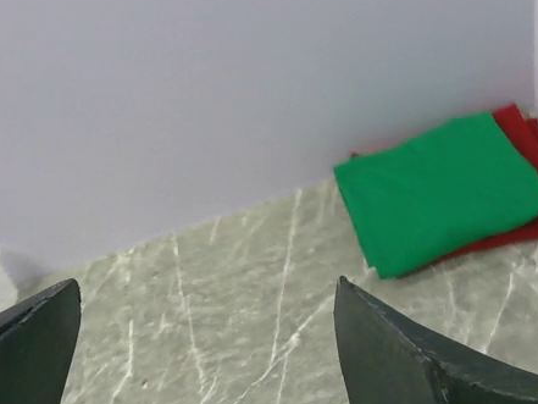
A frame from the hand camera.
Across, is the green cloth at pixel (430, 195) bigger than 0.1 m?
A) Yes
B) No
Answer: A
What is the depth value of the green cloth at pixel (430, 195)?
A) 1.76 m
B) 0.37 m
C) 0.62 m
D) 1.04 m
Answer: C
